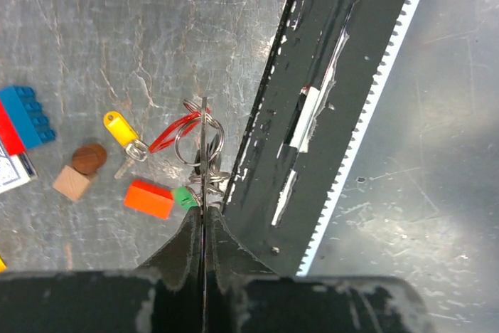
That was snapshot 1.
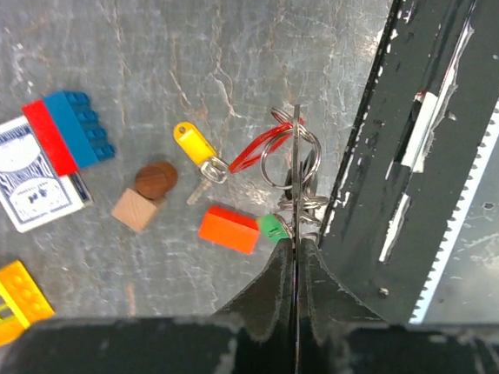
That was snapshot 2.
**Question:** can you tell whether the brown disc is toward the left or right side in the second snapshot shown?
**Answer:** left

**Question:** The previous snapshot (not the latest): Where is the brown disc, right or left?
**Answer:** left

